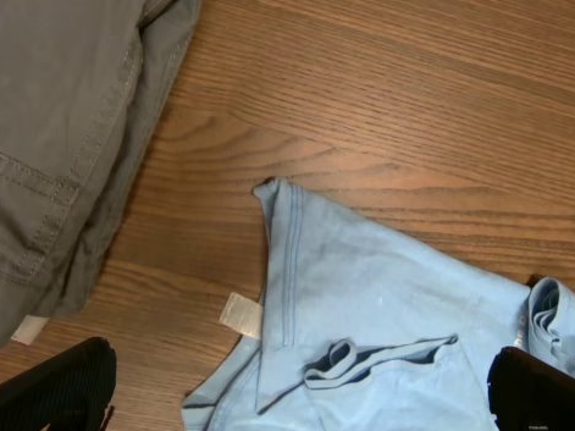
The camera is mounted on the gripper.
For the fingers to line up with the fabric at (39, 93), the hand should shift 134 mm to the left.
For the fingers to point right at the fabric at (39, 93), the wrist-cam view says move up.
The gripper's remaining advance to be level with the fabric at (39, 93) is 136 mm.
